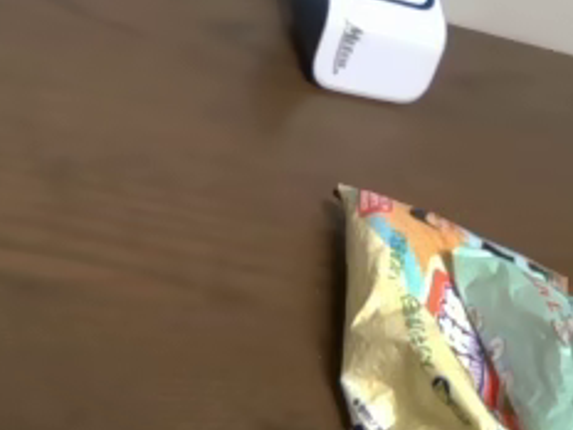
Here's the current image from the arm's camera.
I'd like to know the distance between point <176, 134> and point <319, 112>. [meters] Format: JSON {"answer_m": 0.109}
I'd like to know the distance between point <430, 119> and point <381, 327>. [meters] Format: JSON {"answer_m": 0.273}
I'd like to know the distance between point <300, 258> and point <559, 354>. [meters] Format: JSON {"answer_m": 0.137}
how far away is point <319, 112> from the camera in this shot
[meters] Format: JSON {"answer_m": 0.506}
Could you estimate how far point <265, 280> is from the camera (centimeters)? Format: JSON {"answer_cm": 37.5}
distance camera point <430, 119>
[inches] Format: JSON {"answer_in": 21.7}
